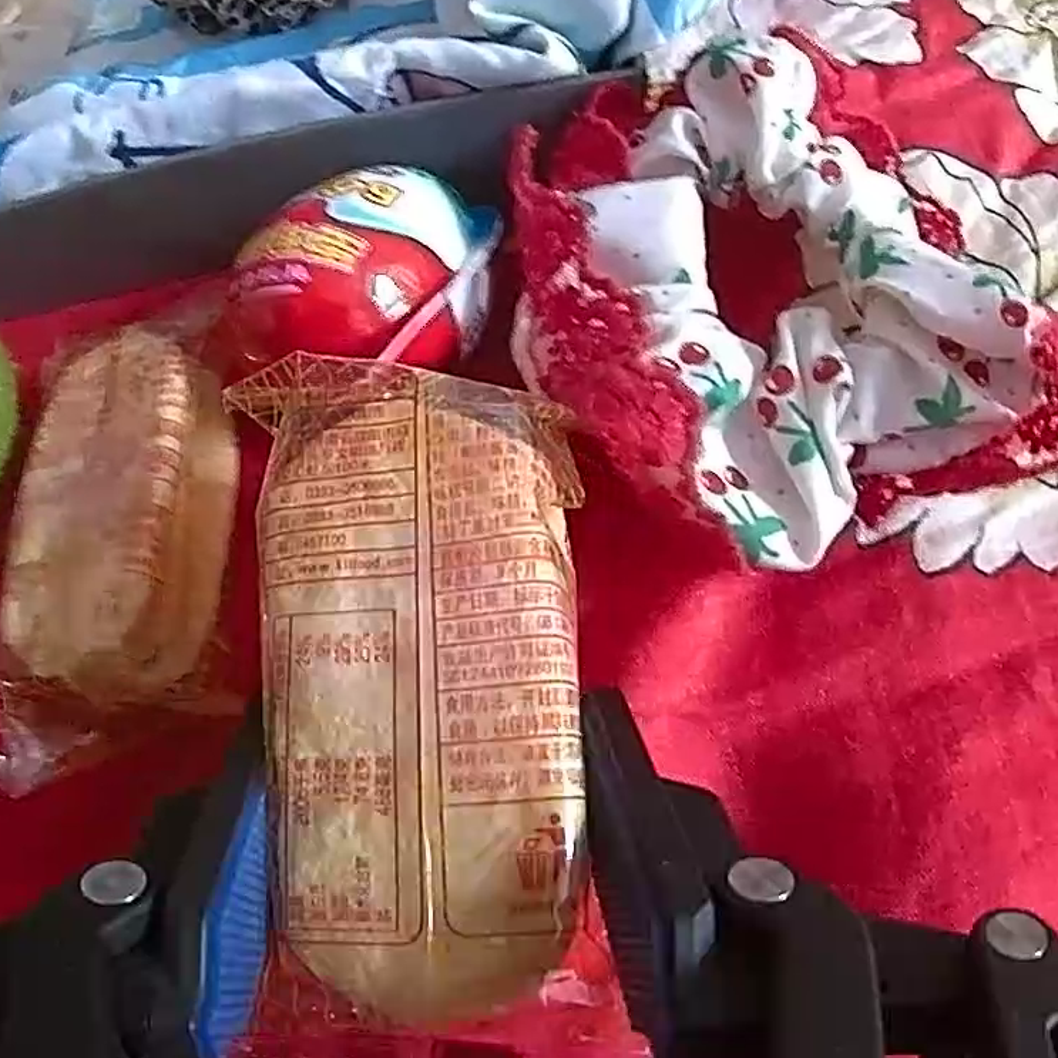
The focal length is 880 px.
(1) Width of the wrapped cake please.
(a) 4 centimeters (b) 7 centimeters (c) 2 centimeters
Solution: a
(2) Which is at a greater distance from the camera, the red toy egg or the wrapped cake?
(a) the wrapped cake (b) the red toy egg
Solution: b
